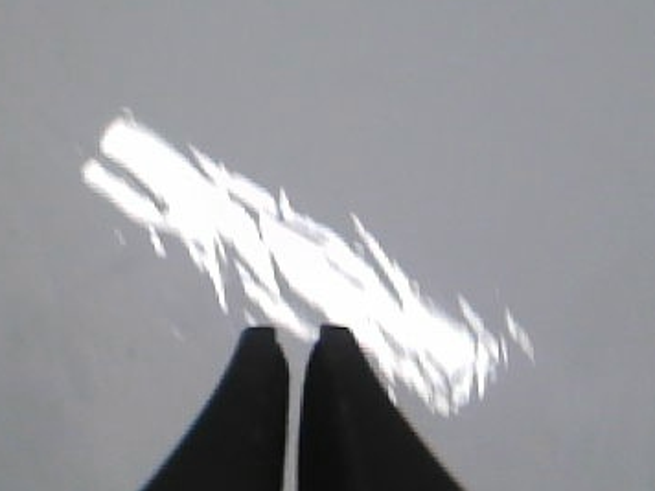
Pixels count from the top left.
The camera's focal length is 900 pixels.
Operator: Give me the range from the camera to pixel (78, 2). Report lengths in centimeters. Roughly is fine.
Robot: About 23 cm
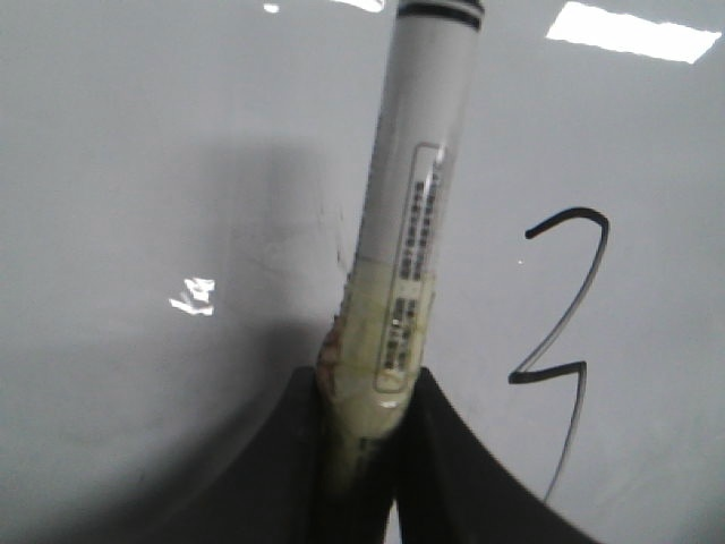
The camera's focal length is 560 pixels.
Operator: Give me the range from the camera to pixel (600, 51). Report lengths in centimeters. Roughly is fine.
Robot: About 19 cm
